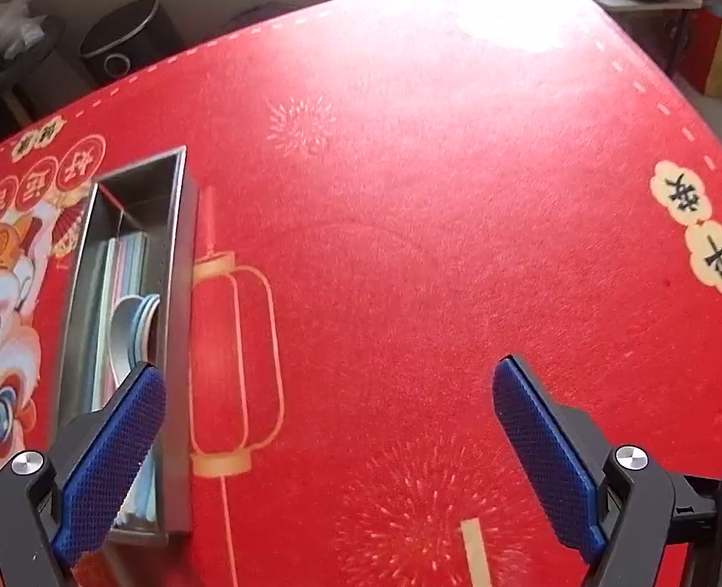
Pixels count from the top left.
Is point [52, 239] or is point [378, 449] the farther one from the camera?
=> Point [52, 239].
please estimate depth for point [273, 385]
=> 27.3 centimeters.
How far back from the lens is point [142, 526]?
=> 24.0 centimeters.
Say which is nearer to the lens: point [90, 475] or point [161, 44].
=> Point [90, 475].
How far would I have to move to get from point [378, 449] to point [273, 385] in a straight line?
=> 7.5 centimeters.
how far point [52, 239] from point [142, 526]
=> 29.1 centimeters.
